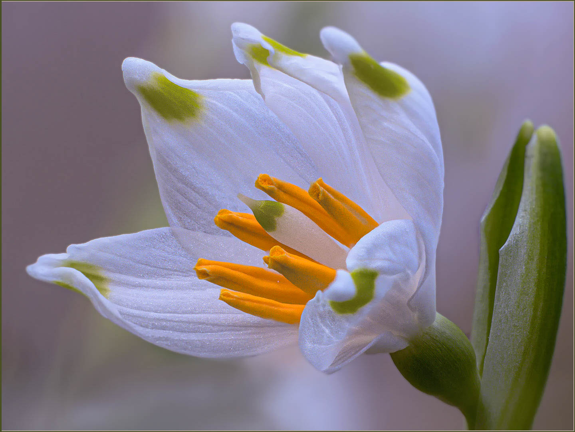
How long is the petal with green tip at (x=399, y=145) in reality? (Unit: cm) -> About 2.2cm.
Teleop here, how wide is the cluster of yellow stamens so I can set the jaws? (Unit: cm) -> About 1.2cm.
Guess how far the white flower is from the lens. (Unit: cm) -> About 6.2cm.
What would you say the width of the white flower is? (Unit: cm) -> About 3.1cm.
